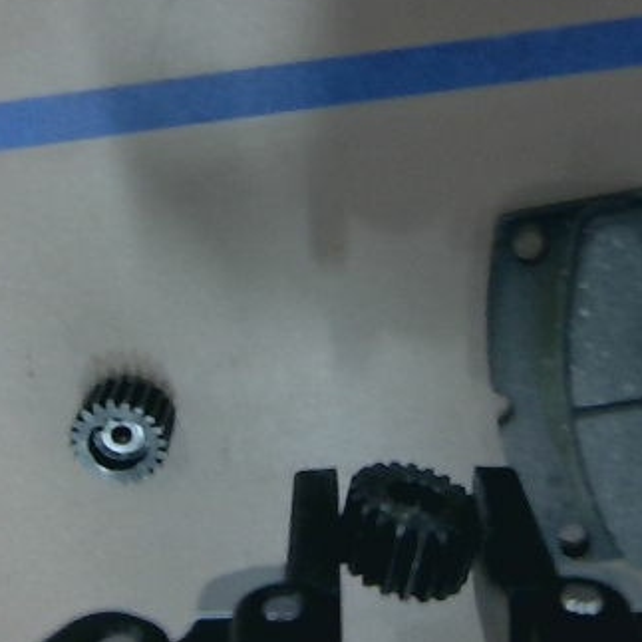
measured fingertip distance to the small black toothed bearing gear at (410, 521): 25 millimetres
